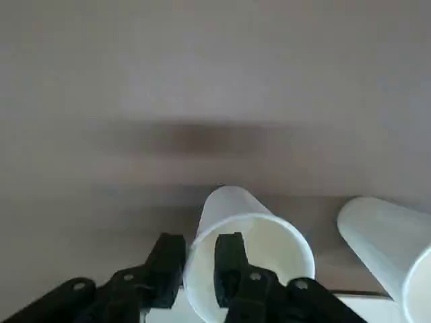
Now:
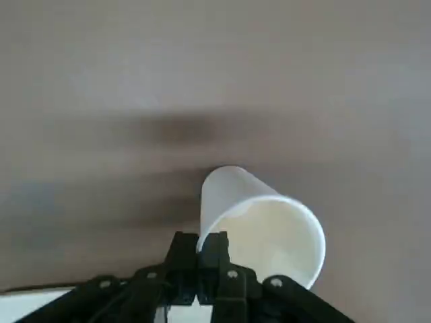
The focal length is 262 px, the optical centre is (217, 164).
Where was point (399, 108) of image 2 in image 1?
out of view
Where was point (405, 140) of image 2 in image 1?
out of view
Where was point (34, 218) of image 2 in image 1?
[186, 217]
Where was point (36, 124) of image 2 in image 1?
[205, 128]
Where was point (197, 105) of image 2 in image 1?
[355, 124]
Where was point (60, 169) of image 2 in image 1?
[218, 173]
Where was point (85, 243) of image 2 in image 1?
hidden
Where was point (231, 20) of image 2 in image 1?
[404, 43]
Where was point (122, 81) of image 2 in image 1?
[291, 94]
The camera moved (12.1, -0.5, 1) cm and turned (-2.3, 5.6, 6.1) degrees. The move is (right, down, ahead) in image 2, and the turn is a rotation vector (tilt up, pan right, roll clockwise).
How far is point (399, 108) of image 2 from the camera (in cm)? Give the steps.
In image 1: out of view, so can't triangulate
Estimated depth ≈ 28.3 cm
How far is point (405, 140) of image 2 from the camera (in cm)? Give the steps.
In image 1: out of view, so can't triangulate
Estimated depth ≈ 29.2 cm
